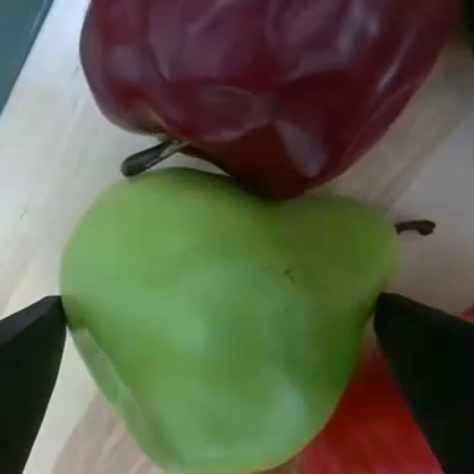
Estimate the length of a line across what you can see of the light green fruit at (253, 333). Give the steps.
Actual size ≈ 7.1 cm
Endpoints: (62, 298), (357, 353)
Apparent size = √((357 − 62)² + (353 − 298)²) = 300 px
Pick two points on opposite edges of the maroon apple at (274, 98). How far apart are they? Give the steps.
Actual size ≈ 5.9 cm
Endpoints: (95, 98), (408, 98)
Apparent size = 408 − 95 = 313 px
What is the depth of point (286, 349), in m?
0.083
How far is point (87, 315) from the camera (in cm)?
10.1
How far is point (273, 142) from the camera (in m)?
0.076
